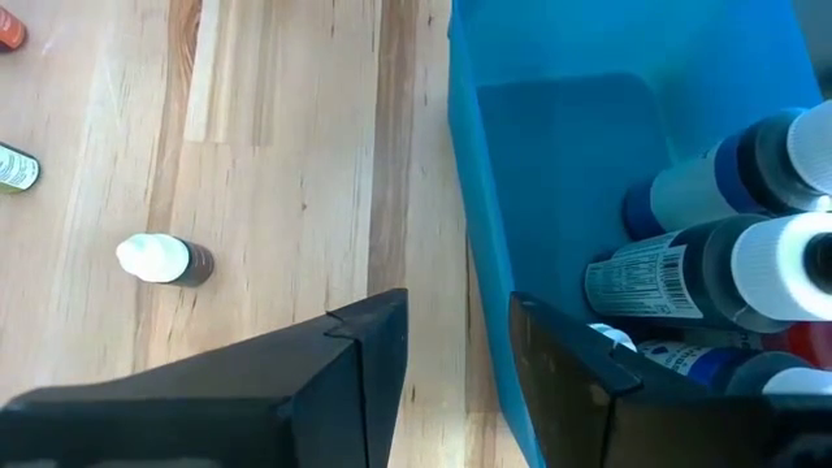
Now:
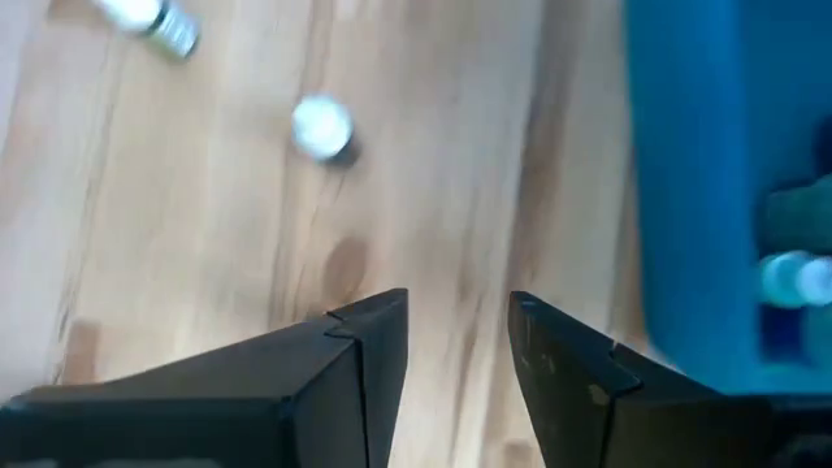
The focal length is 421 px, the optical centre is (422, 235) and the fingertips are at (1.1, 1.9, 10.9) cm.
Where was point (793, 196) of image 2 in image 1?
[599, 272]
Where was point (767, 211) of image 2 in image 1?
[586, 287]
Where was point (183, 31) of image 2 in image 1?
[24, 168]
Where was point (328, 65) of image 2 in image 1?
[178, 186]
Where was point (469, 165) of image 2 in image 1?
[322, 265]
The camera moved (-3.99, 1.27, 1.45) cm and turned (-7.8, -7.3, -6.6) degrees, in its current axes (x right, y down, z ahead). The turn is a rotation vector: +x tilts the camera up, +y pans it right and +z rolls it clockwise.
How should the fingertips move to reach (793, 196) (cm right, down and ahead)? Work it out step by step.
Match in image 1: (599, 272)
Lens distortion: small
Corrected for the turn = (599, 272) rotated by (7.8, 7.3, 6.6) degrees = (662, 240)
Disparity in x = 662 − 793 = -131 px
Pixels from centre = 662 − 422 = 240 px
Depth = (focal length × move right − pixels from centre × move ahead) ÷ disparity = (421 × (-3.99) − 240 × 1.45) ÷ (-131) = (-1679.79 − 348) ÷ (-131) = -2027.79 ÷ (-131) = 15.5 cm
Right of the camera = (x − centre x) × depth ÷ focal length = (793 − 422) × 15.5 ÷ 421 = 13.7 cm
Down from the camera = (y − centre y) × depth ÷ focal length = (196 − 235) × 15.5 ÷ 421 = -1.4 cm
Offset = (right, down, depth) − fingertips = (13.7, -1.4, 15.5) − (1.1, 1.9, 10.9) = (12.6, -3.3, 4.6) cm
Is that point where the fingertips would close? no
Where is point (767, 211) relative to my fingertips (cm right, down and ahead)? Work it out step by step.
Match in image 1: (586, 287)
Lens distortion: small
Corrected for the turn = (586, 287) rotated by (7.8, 7.3, 6.6) degrees = (645, 253)
Disparity in x = 645 − 767 = -122 px
Pixels from centre = 645 − 422 = 223 px
Depth = (focal length × move right − pixels from centre × move ahead) ÷ disparity = (421 × (-3.99) − 223 × 1.45) ÷ (-122) = (-1679.79 − 323.35) ÷ (-122) = -2003.14 ÷ (-122) = 16.4 cm
Right of the camera ≈ 13.6 cm
Down from the camera ≈ -1.0 cm
Offset = (right, down, depth) − fingertips = (13.6, -1.0, 16.4) − (1.1, 1.9, 10.9) = (12.5, -2.9, 5.5) cm
Is that point where the fingertips would close? no
